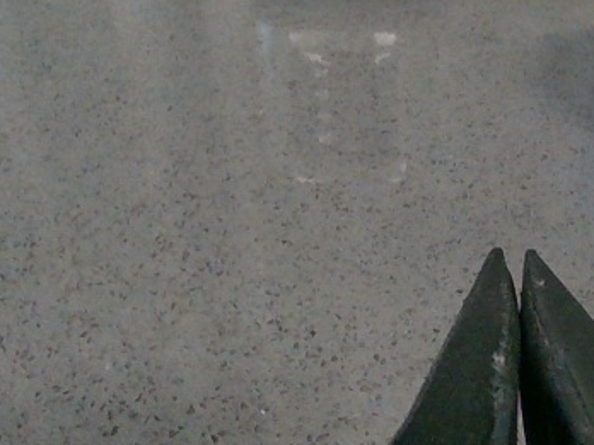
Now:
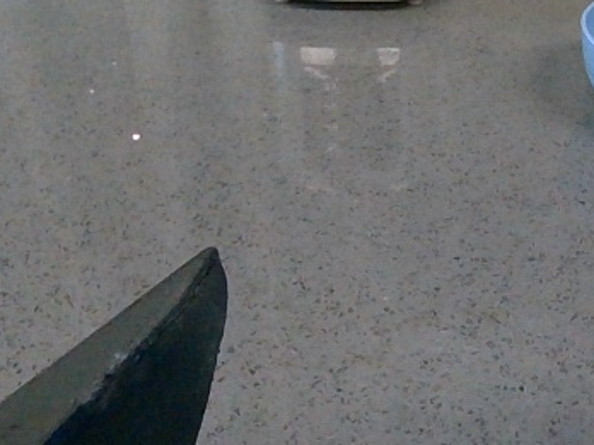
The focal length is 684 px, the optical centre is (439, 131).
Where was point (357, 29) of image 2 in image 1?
[350, 11]
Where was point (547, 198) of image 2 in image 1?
[563, 217]
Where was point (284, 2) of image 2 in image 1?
out of view
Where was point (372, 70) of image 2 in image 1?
[366, 60]
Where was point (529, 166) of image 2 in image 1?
[543, 176]
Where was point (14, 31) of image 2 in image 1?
out of view
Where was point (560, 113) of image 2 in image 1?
[576, 113]
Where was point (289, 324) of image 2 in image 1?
[261, 377]
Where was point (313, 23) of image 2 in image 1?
[301, 3]
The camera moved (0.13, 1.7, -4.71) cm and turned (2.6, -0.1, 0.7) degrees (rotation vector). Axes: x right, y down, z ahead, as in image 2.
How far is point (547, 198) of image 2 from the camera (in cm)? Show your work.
Same point in image 1: (563, 217)
Lens distortion: small
Without the rotation = (563, 217) rotated by (-2.6, 0.1, -0.7) degrees = (566, 247)
Shift in y = 247 - 198 = 49 px
Pixels from centre = 247 - 131 = 116 px
Depth = (focal length * move down - pixels from centre * move ahead) / shift = (684 * 1.7 - 116 * (-4.71)) / 49 = (1162.8 - (-546.36)) / 49 = 1709.16 / 49 = 34.9 cm
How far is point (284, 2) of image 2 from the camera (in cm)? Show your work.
Same point in image 1: out of view, so can't triangulate
Estimated depth ≈ 55.9 cm
